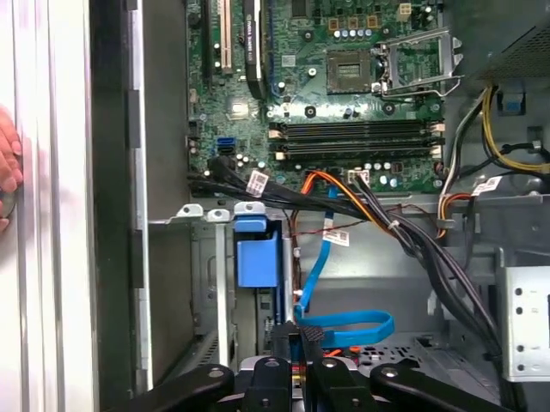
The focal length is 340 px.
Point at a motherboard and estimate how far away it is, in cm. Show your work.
Position in the image: (289, 81)
Endpoints: (188, 96), (439, 96)
Apparent size = 439 − 188 = 251 px
True size ≈ 24.4 cm
Distance from the camera = focal length × true size / apparent size = 340 × 24.4 / 251 = 33.1 cm
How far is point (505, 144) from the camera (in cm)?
33.0
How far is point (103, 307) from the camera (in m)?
0.18
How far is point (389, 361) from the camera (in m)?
0.30
